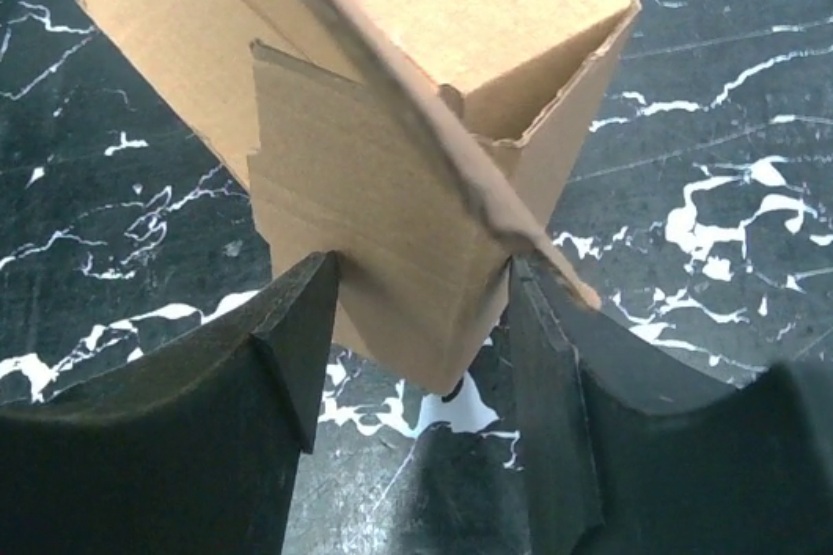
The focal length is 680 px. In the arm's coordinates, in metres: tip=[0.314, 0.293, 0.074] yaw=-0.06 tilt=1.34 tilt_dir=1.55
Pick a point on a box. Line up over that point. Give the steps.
Box: pixel (505, 18)
Going straight down, the gripper lands at: (417, 266)
Error right in the picture ≈ 0.023 m
Error up in the picture ≈ 0.034 m
Picture right, in the arm's axes = (cos(yaw), sin(yaw)) = (cos(-0.06), sin(-0.06)) = (0.998, -0.060)
Picture up, in the arm's axes = (-sin(yaw), cos(yaw)) = (0.060, 0.998)
Move = error right × picture right + error up × picture up = 0.023 × (0.998, -0.060) + 0.034 × (0.060, 0.998) = (0.025, 0.033) m
Target = tip + move = (0.314, 0.293) + (0.025, 0.033) = (0.339, 0.326) m
Length of the move = √(0.025² + 0.033²) = 0.041 m
Lined up before the move (within 0.02 m)? 0.041 ≥ 0.02, so no
